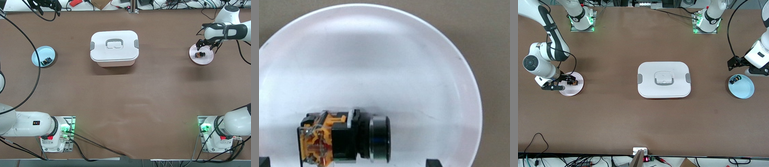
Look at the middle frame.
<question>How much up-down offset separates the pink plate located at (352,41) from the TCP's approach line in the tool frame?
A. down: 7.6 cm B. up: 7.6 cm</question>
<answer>B. up: 7.6 cm</answer>
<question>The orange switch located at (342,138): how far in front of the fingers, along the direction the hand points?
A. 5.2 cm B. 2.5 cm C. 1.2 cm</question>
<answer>B. 2.5 cm</answer>
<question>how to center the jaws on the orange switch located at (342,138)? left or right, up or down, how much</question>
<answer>Left: 0.7 cm, up: 0.8 cm</answer>
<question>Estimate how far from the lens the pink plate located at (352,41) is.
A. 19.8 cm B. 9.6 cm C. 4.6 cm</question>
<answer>A. 19.8 cm</answer>
